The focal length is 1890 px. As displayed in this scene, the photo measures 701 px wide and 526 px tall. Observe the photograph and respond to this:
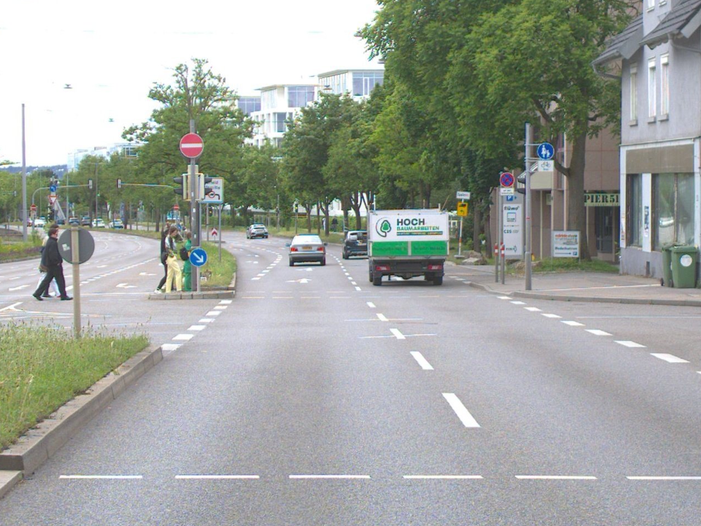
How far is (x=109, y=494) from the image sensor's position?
10966mm

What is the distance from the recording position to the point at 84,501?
1070cm

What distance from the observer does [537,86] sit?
60217 millimetres

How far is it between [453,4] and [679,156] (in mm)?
14832

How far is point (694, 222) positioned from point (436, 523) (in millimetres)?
39908

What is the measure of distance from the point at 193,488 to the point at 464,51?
53174mm

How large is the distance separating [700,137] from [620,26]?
14545 mm

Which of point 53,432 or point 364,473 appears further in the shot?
point 53,432

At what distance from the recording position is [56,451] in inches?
481

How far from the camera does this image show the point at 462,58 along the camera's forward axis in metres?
63.2

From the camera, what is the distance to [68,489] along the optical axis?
36.7 ft

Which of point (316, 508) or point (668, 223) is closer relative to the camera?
point (316, 508)

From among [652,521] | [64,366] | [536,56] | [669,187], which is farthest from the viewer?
[536,56]

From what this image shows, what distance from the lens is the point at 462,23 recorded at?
6709cm

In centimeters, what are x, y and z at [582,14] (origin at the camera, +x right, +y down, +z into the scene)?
(735, -782, 6002)

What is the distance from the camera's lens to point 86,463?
490 inches

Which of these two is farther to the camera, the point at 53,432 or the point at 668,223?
the point at 668,223

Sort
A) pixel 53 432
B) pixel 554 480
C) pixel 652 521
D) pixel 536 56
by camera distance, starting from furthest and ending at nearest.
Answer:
pixel 536 56
pixel 53 432
pixel 554 480
pixel 652 521

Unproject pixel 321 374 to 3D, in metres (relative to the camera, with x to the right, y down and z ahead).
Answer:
(-0.30, 1.17, 19.80)

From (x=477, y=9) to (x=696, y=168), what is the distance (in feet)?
53.5

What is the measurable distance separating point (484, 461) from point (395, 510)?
2.24m

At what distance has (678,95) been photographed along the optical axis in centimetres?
5025

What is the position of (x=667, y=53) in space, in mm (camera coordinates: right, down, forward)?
(8627, -5649, 51599)
